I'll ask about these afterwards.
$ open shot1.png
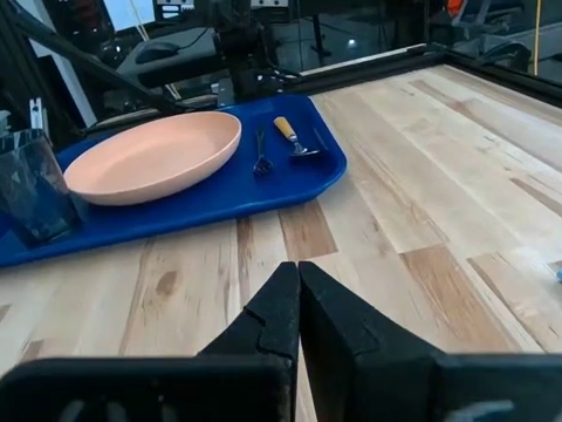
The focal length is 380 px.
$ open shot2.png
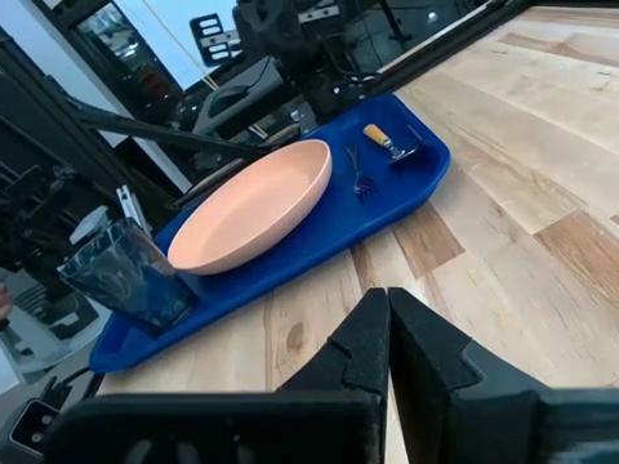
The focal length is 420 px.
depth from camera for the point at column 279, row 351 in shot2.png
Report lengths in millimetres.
Close to 349 millimetres.

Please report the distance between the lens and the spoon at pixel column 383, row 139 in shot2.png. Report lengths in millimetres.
Somewhere near 533 millimetres.

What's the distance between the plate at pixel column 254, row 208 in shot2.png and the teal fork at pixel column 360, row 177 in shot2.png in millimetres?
178 millimetres

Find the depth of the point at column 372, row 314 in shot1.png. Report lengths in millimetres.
The point at column 372, row 314 in shot1.png sits about 74 millimetres away.

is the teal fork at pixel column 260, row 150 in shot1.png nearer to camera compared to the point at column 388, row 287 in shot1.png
no

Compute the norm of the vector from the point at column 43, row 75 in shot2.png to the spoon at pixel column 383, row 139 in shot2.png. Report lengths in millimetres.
~528 millimetres

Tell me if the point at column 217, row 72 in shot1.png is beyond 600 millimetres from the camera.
yes

